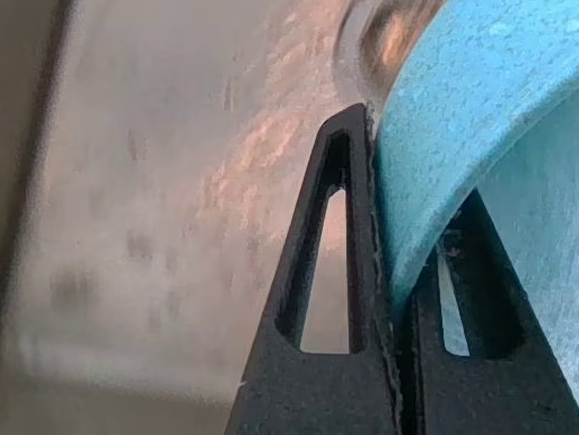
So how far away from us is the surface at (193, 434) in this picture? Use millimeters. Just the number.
483
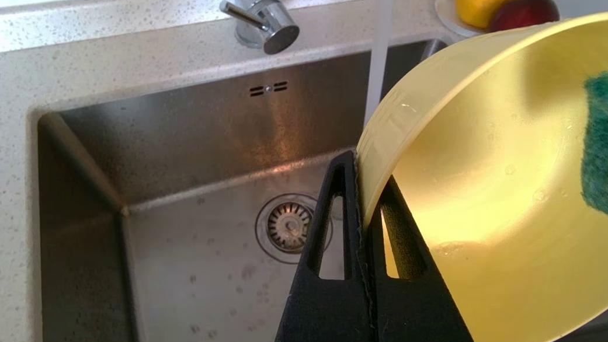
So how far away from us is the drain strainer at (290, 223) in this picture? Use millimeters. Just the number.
556
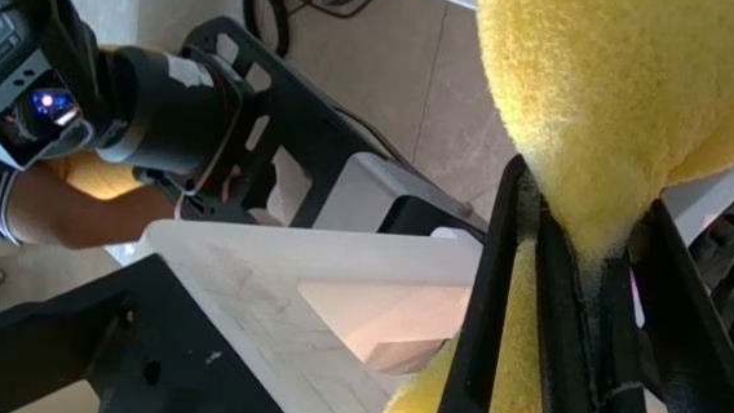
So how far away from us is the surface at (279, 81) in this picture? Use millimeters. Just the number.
653
